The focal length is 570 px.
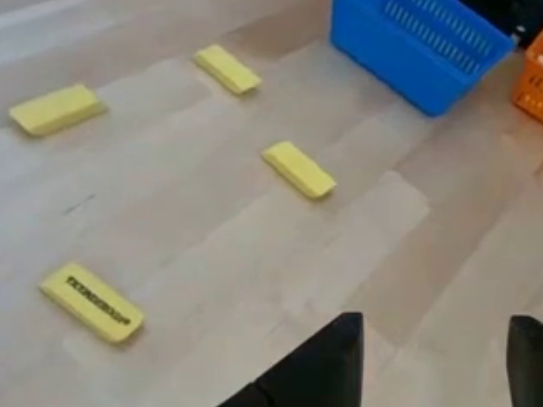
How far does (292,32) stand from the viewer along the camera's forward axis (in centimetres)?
54.7

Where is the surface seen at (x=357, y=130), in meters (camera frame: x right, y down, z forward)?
(0.074, -0.062, 0.483)

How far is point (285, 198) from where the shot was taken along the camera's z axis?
0.418m

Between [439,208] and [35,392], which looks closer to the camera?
[35,392]

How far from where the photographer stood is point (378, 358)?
0.351 metres

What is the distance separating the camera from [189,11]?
529 mm

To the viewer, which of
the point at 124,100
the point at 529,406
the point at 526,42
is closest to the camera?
the point at 529,406

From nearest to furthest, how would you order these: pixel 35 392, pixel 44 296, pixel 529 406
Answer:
pixel 529 406 → pixel 35 392 → pixel 44 296

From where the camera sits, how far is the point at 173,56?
486 mm

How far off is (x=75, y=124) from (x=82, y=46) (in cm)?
8.3

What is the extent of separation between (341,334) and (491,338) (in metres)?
0.327

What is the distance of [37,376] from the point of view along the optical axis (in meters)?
0.309

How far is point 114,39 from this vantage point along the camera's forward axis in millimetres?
482

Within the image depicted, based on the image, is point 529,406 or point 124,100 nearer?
point 529,406

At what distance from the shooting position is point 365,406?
1.081 ft

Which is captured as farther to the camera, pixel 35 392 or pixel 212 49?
pixel 212 49

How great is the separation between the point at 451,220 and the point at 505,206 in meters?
0.064

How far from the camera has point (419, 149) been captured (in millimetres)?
486

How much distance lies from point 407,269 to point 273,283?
0.101 meters

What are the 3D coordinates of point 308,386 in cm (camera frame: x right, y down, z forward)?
(0.5, 2.4, 7.3)

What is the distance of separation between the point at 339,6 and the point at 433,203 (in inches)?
7.84

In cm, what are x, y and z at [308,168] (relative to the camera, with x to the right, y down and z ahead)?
(2.9, -2.6, 43.3)
